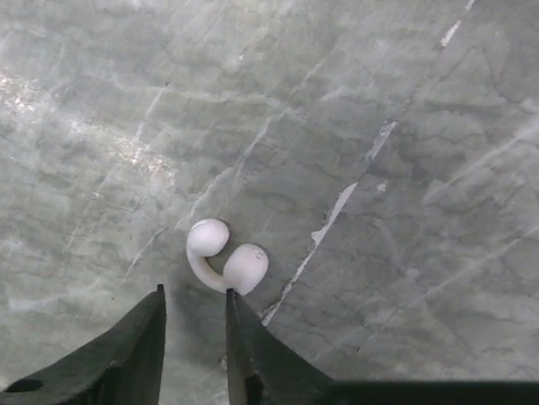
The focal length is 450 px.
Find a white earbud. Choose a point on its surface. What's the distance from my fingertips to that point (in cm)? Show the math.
Where the fingertips would meet: pixel (193, 303), depth ≈ 14.9 cm
White earbud: pixel (245, 267), depth ≈ 15.2 cm
Ahead = object depth - fingertip depth = 15.2 - 14.9 = 0.3 cm
Right of the fingertips ≈ 1.7 cm
Down from the fingertips ≈ -1.2 cm
Distance = √(ahead² + right² + down²) = √(0.3² + 1.7² + (-1.2)²) = 2.1 cm
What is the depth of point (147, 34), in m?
0.13
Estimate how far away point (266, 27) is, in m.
0.13
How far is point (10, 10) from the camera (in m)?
0.14
